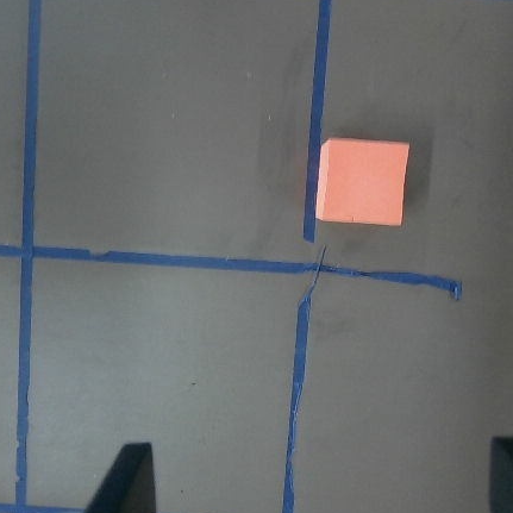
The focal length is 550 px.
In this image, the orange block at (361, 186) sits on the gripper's right.
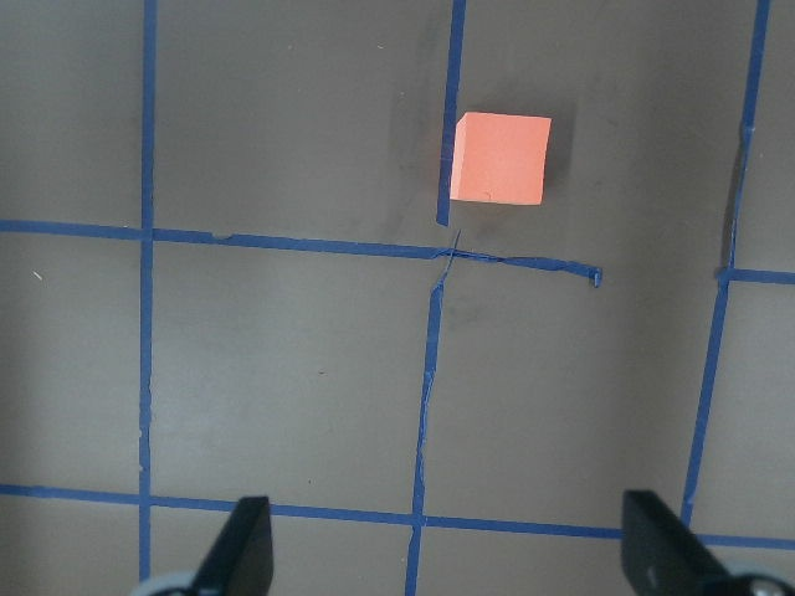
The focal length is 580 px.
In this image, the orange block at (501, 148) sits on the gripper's right.
